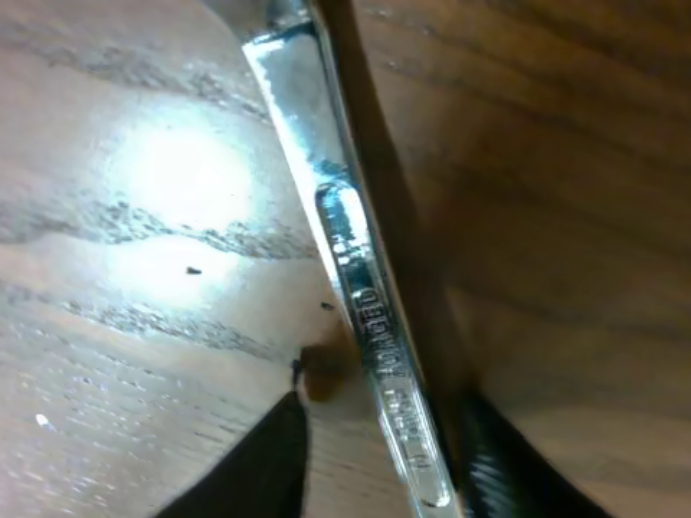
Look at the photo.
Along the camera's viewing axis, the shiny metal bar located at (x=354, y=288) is 3.0 in out.
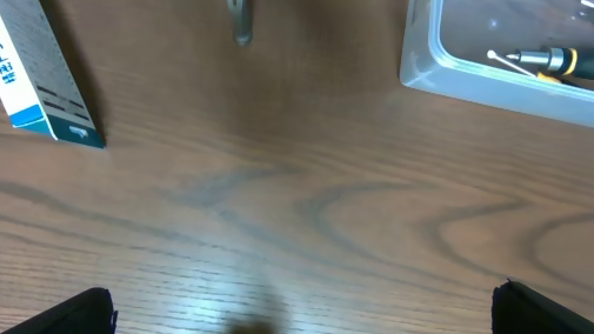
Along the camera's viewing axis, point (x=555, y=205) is 14.0 in out.
